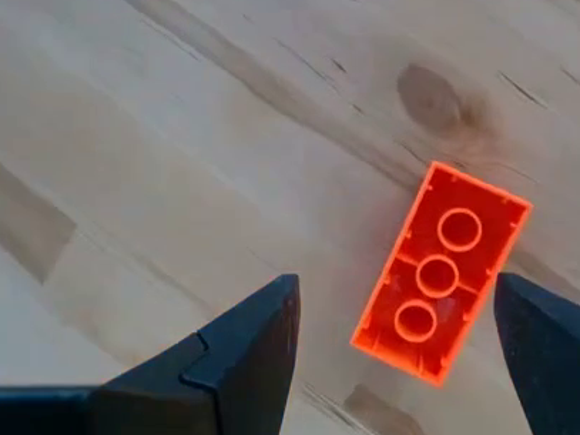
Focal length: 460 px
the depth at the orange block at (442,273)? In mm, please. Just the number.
138
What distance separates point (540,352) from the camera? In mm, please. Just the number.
78
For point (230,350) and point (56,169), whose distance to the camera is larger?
point (56,169)
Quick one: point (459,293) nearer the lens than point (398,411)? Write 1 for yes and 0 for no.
1
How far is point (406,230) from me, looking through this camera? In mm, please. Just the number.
135
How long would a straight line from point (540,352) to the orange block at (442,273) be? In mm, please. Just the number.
61
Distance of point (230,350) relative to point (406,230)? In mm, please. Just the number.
80
